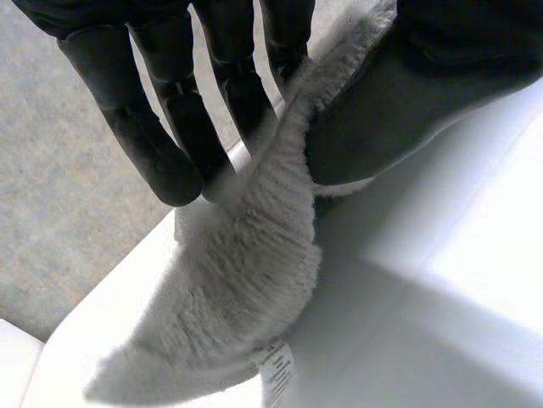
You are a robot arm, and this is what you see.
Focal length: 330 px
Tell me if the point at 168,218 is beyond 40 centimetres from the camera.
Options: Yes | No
Yes

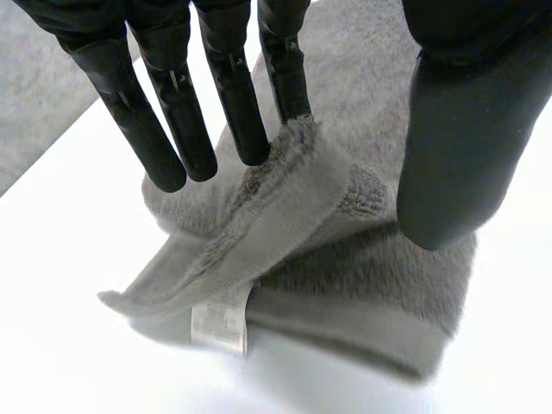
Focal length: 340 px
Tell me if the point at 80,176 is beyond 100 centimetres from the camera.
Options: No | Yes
No

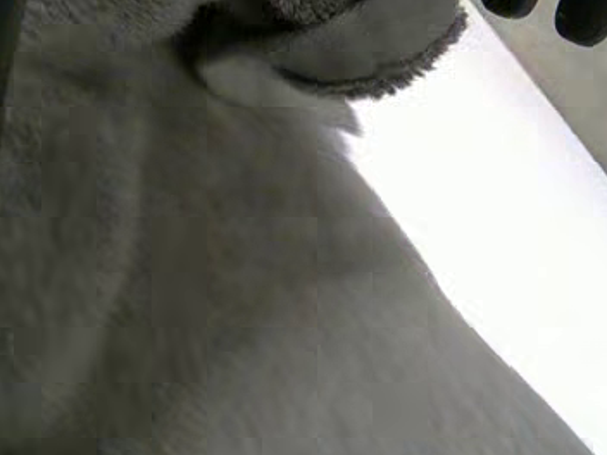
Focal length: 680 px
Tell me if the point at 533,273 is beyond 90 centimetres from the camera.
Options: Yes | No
No

